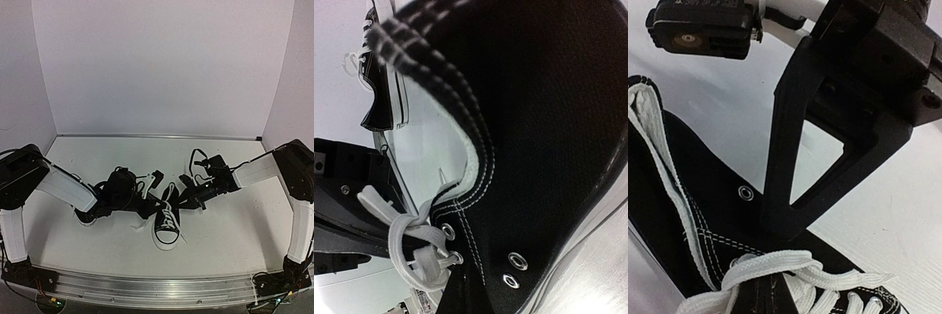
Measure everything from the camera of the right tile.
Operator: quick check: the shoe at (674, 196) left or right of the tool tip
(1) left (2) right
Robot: 1
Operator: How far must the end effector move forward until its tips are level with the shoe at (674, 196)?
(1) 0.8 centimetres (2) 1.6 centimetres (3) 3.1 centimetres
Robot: 3
